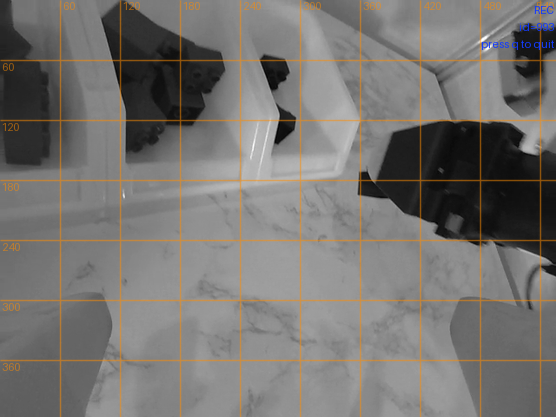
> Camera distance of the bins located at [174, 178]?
About 0.249 meters.
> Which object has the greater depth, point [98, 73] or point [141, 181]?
point [141, 181]
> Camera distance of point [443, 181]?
It's about 0.196 meters away.
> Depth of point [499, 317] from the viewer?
Depth: 0.077 meters.
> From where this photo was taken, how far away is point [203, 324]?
It's roughly 0.263 meters from the lens.
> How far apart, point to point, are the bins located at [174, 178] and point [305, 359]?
About 0.194 meters, straight-line.
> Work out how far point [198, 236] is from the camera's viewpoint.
Roughly 0.287 meters.
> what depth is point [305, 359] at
The depth is 0.301 meters.
